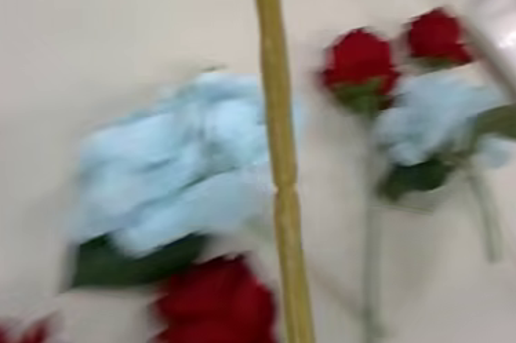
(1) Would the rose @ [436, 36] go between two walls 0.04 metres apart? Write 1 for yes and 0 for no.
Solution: 0
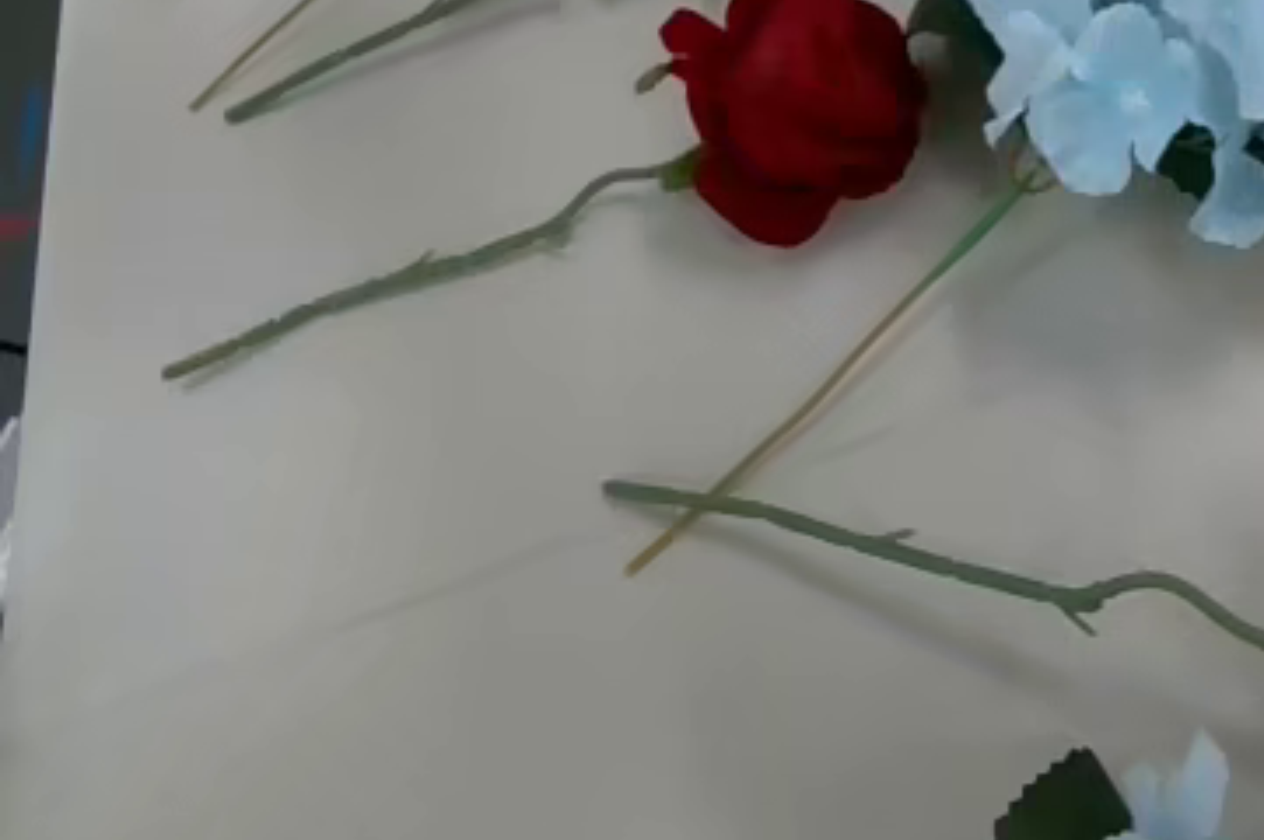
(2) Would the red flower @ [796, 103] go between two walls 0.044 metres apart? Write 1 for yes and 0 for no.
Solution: 0
